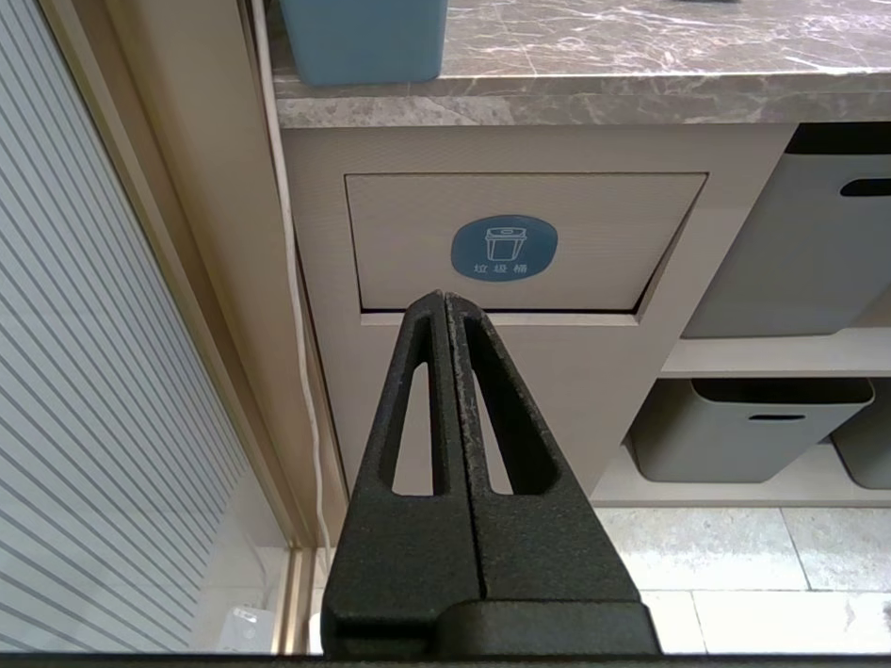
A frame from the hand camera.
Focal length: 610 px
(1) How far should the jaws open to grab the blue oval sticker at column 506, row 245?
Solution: Approximately 10.0 centimetres.
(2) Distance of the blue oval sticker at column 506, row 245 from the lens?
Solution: It's about 58.2 centimetres away.
